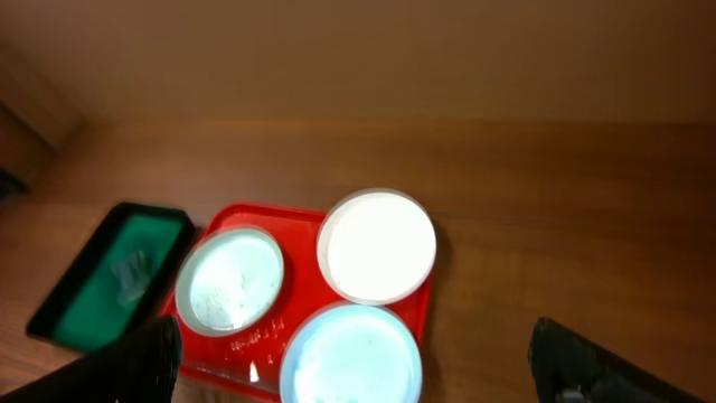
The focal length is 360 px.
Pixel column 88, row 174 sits 33 in from the camera.
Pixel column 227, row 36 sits 27 in from the camera.
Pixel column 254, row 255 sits 24 in from the camera.
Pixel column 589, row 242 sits 21 in from the camera.
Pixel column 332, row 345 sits 20 in from the camera.
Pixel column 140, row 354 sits 3 in from the camera.
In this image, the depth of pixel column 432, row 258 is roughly 21 in.
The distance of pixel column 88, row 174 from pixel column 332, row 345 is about 29 in.
